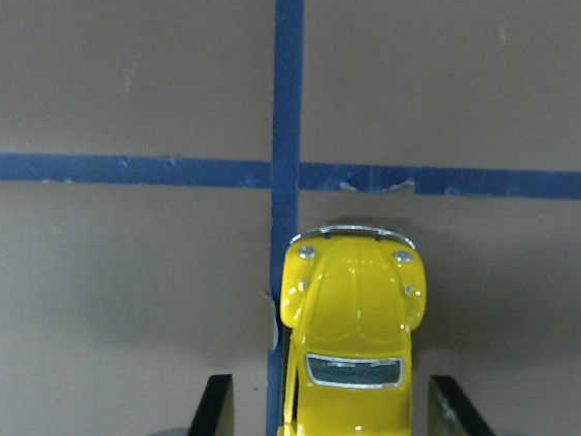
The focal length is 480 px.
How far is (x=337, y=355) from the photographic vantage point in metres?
0.147

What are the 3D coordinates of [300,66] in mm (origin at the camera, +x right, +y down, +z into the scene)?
(3, -53, 169)

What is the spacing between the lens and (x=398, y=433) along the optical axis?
5.61 inches

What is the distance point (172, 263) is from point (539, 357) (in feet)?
0.465

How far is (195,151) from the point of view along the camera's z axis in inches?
6.79

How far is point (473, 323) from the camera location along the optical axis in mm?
177

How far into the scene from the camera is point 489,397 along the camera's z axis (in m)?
0.180

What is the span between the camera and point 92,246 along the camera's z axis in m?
0.177

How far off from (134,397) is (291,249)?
86 mm

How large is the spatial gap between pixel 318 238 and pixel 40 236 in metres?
0.103

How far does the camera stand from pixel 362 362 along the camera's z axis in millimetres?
146

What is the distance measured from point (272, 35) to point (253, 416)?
5.56 inches

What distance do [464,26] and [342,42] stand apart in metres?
0.042

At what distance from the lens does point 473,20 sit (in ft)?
0.545

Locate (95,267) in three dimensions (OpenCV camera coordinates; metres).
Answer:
(-0.073, 0.018, 0.178)

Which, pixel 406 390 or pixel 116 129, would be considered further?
pixel 116 129

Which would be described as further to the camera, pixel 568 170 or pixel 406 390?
pixel 568 170

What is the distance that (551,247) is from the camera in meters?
0.174

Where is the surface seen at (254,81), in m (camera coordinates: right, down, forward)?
(-0.013, -0.048, 0.170)

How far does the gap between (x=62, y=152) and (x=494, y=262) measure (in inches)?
6.40
